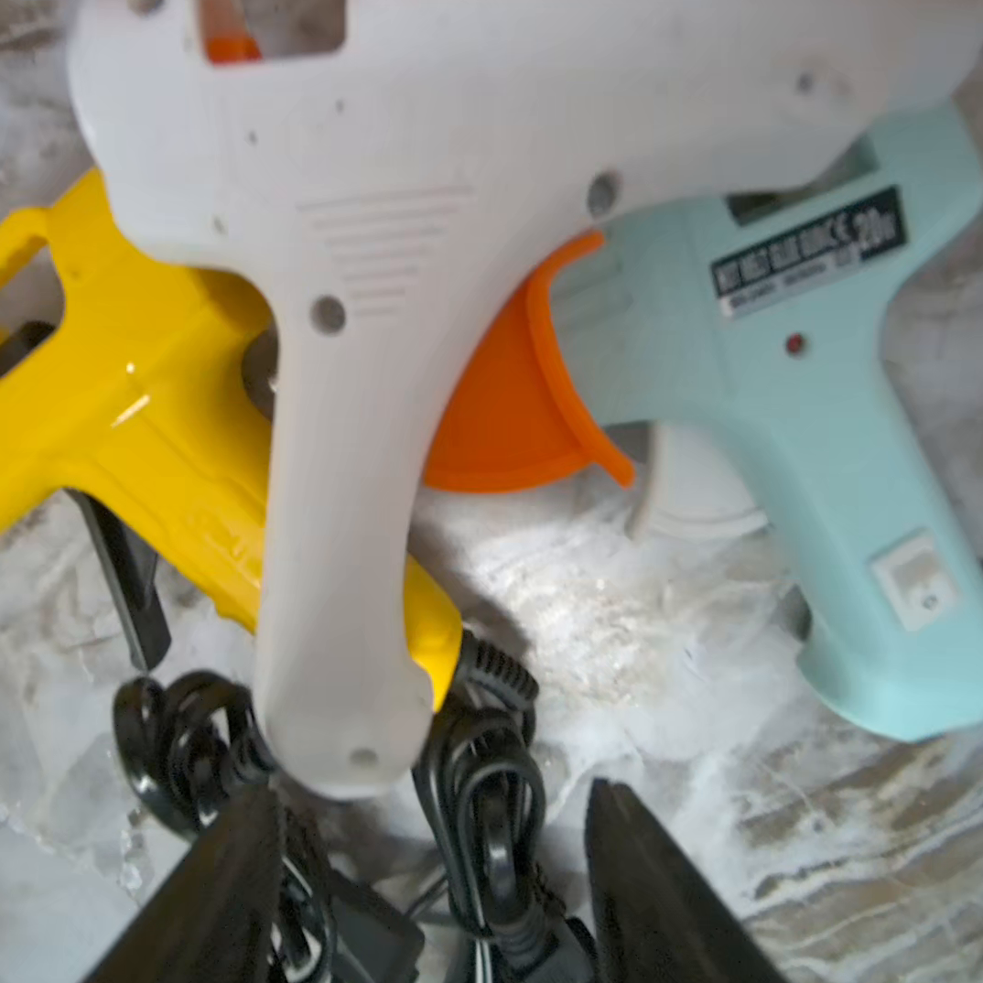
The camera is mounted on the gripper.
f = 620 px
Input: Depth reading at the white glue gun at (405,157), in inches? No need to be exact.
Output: 3 inches
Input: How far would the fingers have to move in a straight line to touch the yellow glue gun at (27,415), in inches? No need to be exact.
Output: 4 inches
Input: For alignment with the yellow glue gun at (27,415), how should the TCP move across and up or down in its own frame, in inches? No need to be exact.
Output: 3 inches left / 2 inches up
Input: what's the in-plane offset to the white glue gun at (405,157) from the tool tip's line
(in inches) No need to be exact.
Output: 0 inches left / 3 inches up
